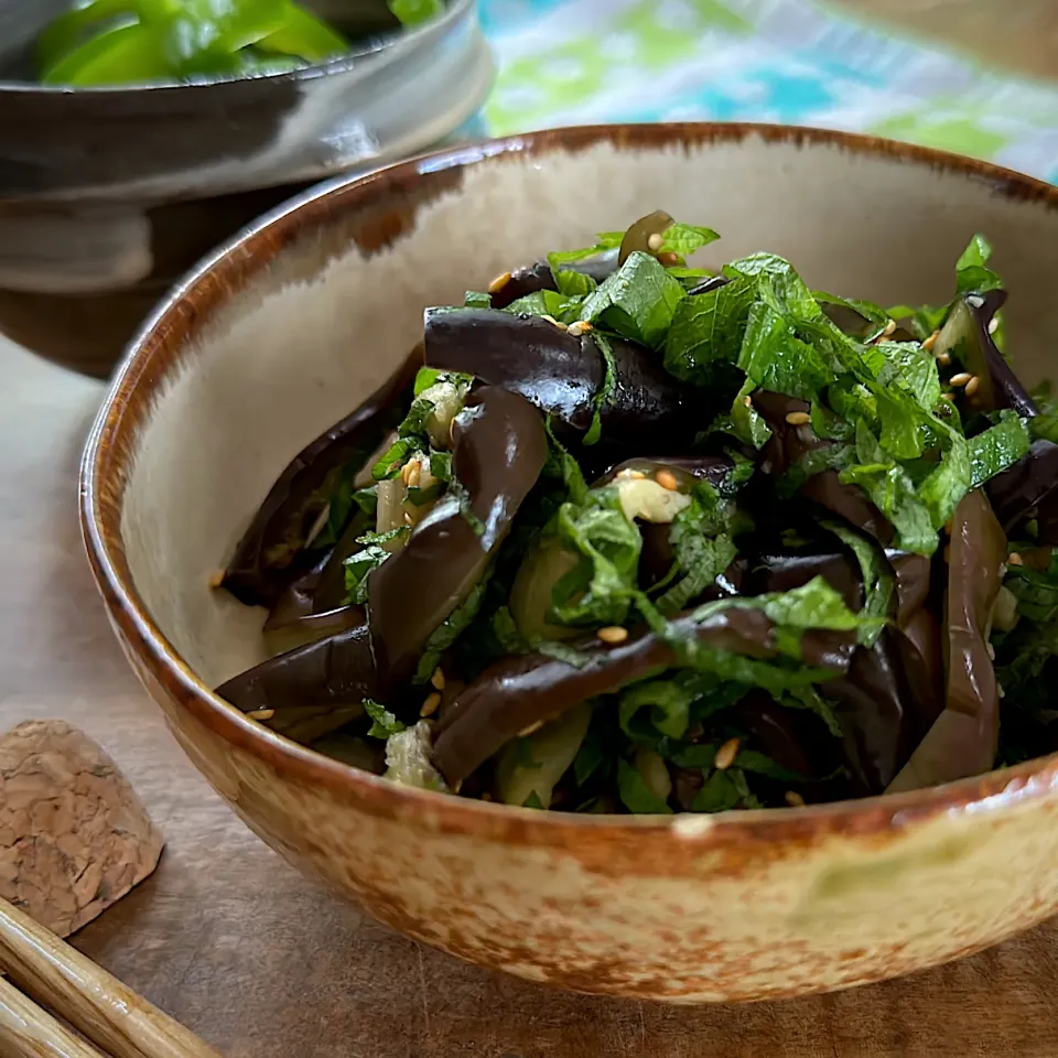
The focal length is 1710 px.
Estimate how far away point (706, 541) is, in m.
0.250
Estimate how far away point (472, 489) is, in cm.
24.9
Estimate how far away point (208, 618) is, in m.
0.302
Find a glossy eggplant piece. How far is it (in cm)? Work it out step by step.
Location: (595, 678)
Edges: (440, 727), (850, 638)
Span in the image = sqrt((850 - 440)^2 + (727 - 638)^2) = 420 px
Actual span: about 5.8 cm
Depth = focal length * actual span / span in the image = 1710 * 5.8 / 420 = 23.6 cm
